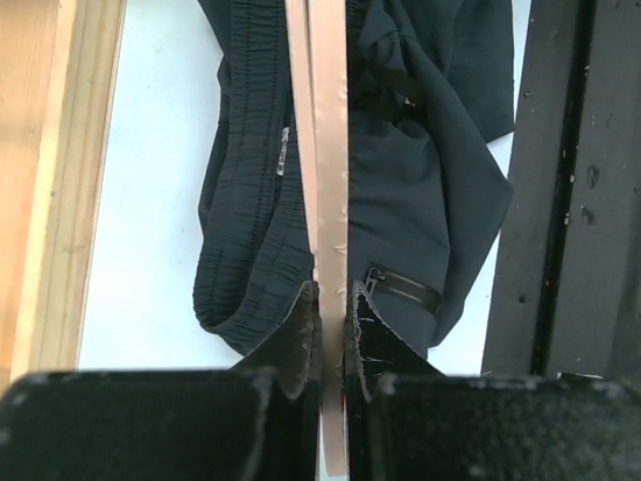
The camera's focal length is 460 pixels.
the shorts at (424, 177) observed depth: 28.6 centimeters
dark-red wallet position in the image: not visible
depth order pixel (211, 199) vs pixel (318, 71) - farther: pixel (211, 199)
